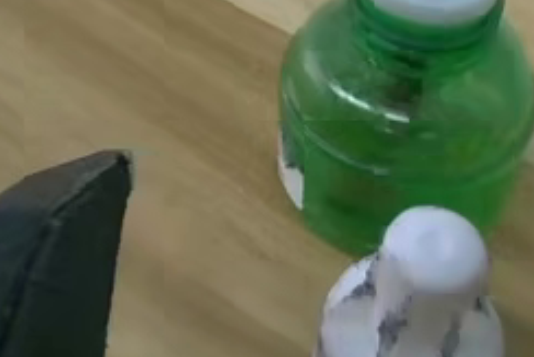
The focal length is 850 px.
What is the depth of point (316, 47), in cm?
13.9
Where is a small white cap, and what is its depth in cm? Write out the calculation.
Pixel: (410, 344)
Edges: (323, 317), (503, 353)
Size in pixels = √((503 - 323)² + (353 - 317)²) = 184 px
Actual size ≈ 2.6 cm
Distance = focal length · actual size / size in pixels = 850 · 2.6 / 184 = 12.0 cm
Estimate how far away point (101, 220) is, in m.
0.094
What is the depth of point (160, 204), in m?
0.158
